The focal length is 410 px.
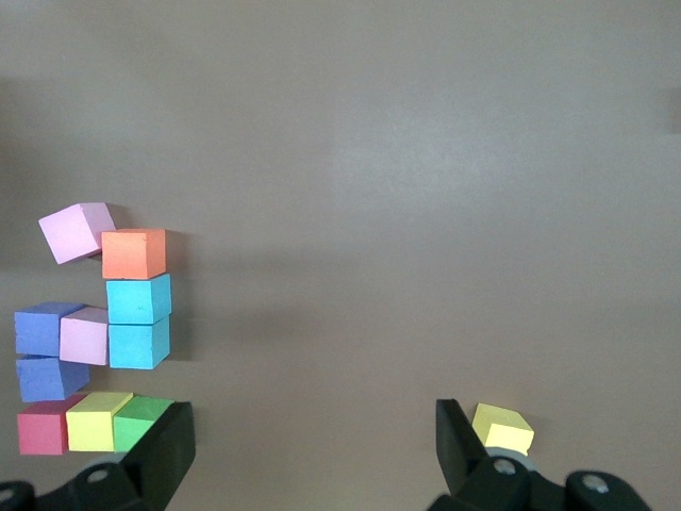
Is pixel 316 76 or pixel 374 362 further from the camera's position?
pixel 374 362

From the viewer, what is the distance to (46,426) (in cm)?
57.0

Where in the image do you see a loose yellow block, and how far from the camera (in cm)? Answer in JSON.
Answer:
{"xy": [502, 428], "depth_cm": 56.5}

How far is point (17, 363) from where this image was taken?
0.56 meters

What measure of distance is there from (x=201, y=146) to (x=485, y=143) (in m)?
0.40

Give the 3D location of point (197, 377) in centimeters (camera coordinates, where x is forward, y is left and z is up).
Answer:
(62.2, 22.1, -18.2)

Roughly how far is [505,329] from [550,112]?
313mm

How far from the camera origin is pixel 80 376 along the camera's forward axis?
0.60 m

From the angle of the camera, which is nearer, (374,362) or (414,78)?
(414,78)

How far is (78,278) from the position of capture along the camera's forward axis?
60.5cm

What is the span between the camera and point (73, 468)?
0.65m

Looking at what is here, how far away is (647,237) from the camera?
0.58m

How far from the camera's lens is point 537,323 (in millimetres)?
604

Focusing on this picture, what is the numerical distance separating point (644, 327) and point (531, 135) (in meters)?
0.33

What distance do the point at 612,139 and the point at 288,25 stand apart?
47.3 cm

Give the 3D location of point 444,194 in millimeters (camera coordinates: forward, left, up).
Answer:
(581, -143, 89)

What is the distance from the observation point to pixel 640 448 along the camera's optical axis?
0.63 metres
